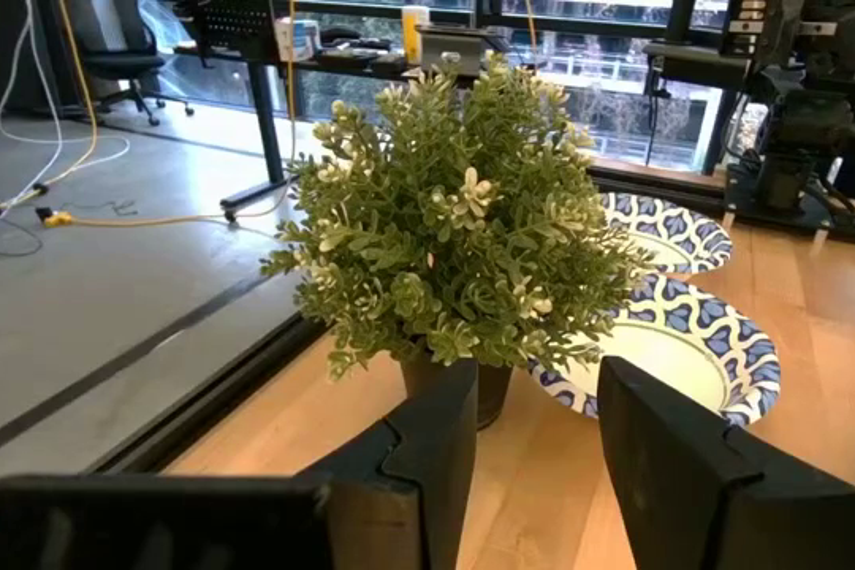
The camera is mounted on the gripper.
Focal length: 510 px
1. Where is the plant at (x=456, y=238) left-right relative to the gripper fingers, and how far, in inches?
Something like 1.1 inches to the left.
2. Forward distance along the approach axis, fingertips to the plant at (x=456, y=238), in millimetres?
It's 129 millimetres.
